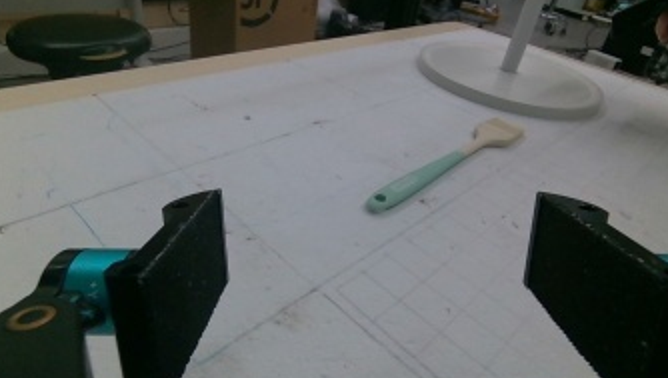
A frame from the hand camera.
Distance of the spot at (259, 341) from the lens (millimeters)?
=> I'd estimate 175 mm.
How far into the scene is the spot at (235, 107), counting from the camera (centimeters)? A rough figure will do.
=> It's roughly 36 cm from the lens.
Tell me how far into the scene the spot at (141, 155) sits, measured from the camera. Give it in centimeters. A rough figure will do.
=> Roughly 28 cm from the viewpoint.
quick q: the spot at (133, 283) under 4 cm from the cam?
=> nope
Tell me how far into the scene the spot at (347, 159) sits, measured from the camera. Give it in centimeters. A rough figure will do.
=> About 31 cm from the camera.
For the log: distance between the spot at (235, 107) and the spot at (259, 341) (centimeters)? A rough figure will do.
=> Roughly 23 cm.
